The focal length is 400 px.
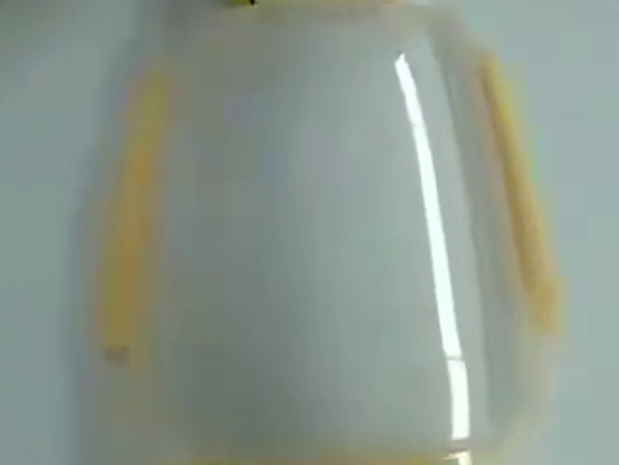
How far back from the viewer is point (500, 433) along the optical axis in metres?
0.108

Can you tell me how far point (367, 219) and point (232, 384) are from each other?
0.072m

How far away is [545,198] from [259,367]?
124 mm

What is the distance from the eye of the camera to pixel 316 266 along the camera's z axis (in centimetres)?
13.4

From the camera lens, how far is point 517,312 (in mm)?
122

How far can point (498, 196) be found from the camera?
138 mm

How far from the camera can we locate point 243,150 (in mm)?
153

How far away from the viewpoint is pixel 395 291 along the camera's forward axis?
128 millimetres

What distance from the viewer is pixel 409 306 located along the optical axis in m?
0.126

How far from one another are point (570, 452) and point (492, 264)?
0.074 m

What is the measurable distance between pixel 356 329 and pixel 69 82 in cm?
20.1

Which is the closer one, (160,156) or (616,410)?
(616,410)

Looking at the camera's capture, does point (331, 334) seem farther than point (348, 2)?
No

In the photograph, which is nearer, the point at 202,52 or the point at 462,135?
the point at 462,135

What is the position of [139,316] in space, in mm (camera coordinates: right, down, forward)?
(-62, 28, 133)

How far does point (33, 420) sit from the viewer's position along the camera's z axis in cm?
12.2

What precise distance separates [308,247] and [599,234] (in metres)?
0.115

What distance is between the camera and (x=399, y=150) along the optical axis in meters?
0.147

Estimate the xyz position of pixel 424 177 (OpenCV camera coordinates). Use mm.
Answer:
(42, -21, 143)

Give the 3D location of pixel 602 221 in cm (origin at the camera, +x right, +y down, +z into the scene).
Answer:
(11.8, -1.1, 13.2)

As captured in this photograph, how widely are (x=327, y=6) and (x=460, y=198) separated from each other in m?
0.122

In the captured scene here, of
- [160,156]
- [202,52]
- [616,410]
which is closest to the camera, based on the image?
[616,410]

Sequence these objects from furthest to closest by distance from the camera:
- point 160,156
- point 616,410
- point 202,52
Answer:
point 202,52
point 160,156
point 616,410
